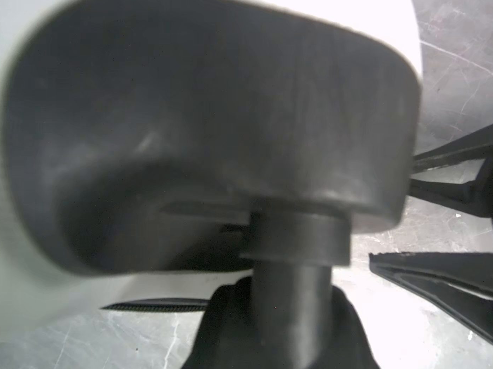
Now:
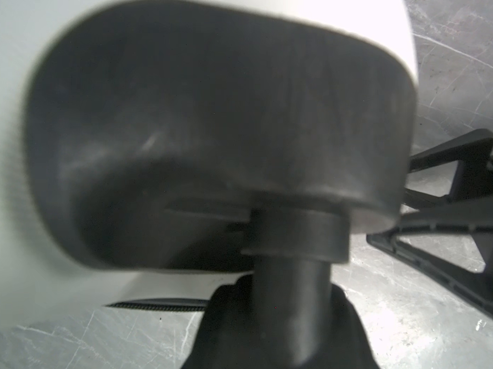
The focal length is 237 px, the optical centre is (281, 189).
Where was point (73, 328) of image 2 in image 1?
[41, 365]
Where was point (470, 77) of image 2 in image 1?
[455, 76]
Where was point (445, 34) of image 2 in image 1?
[428, 32]
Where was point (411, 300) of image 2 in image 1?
[402, 313]
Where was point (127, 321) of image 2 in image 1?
[100, 354]
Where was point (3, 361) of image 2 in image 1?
out of view
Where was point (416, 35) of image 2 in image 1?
hidden
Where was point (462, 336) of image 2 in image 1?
[455, 347]
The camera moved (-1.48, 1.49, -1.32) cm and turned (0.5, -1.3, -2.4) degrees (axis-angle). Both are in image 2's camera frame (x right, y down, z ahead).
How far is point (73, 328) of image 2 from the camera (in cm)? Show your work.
Same point in image 1: (41, 365)
Lens distortion: small, but non-square pixels can throw off triangulation
Depth by eye: about 22.7 cm
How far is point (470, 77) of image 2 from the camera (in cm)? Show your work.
Same point in image 1: (455, 76)
Lens distortion: small, but non-square pixels can throw off triangulation
Depth by eye: about 31.3 cm
